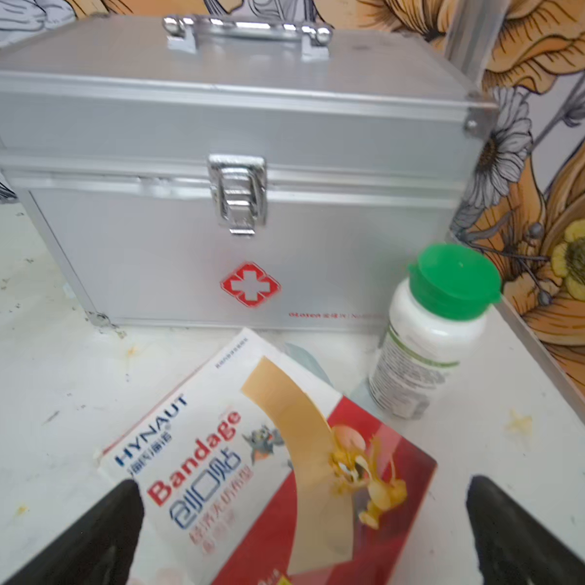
(1) if the hand moves 20 millimeters straight ahead, does it still fall short of the red-and-white cardboard bandage box @ 274,456
True or false?
Solution: True
(2) lateral offset of the red-and-white cardboard bandage box @ 274,456 from the gripper fingers? Roughly is fine.
Solution: 15 millimeters to the left
